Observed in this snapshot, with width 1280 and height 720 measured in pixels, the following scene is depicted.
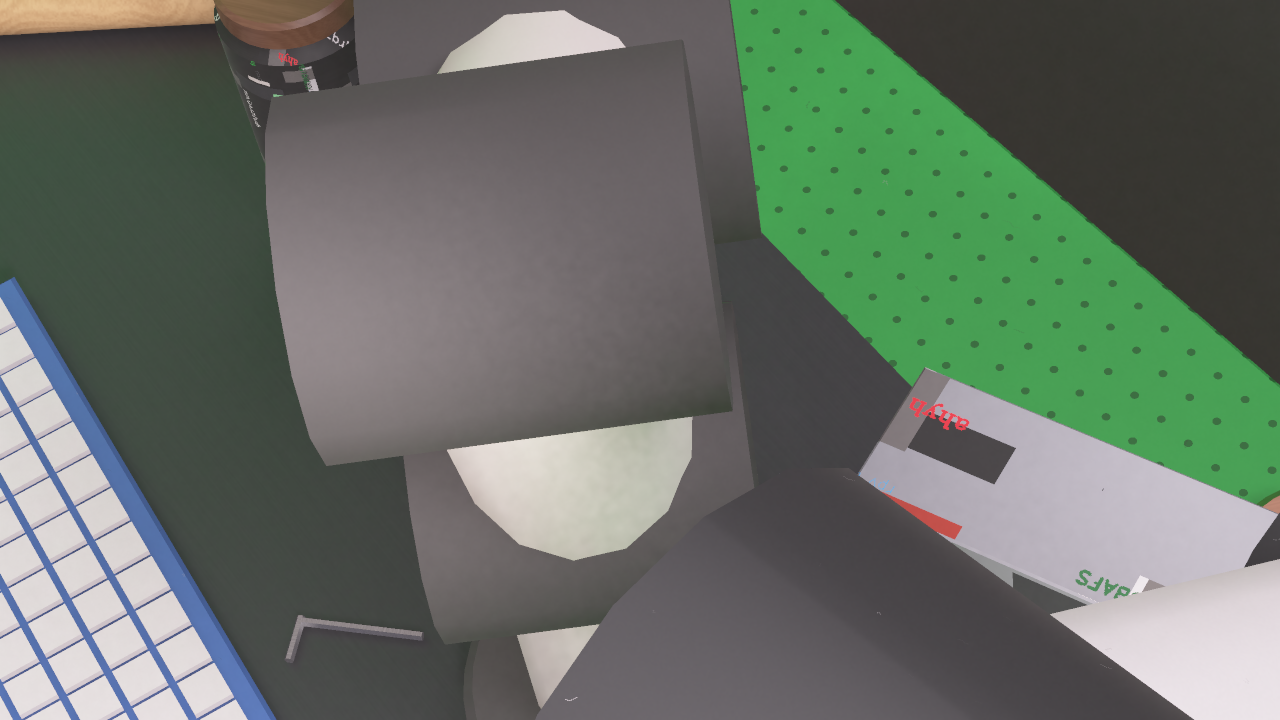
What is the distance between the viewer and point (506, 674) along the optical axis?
1.134m

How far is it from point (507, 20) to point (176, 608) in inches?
15.31

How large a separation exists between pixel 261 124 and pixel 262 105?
1.6cm

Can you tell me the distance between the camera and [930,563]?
0.494 m

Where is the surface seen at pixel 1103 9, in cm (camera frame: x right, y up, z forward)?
(27.6, 20.9, 183.2)

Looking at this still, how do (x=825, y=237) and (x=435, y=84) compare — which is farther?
(x=825, y=237)

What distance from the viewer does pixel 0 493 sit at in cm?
122.8

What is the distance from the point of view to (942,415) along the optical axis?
0.985 meters

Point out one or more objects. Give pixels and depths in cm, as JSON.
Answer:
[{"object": "hex key", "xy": [343, 627], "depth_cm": 119.1}]

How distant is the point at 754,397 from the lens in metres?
1.232

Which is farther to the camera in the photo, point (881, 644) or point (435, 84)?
point (435, 84)

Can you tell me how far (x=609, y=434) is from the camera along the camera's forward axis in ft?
2.849

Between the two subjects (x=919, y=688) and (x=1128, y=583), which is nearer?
(x=919, y=688)

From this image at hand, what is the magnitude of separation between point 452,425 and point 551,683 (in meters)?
0.298

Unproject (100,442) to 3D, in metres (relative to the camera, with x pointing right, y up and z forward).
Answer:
(-0.217, -0.033, 1.240)

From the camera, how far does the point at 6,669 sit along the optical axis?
3.878ft

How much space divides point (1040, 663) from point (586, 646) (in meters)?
0.071

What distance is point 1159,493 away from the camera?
96.0cm
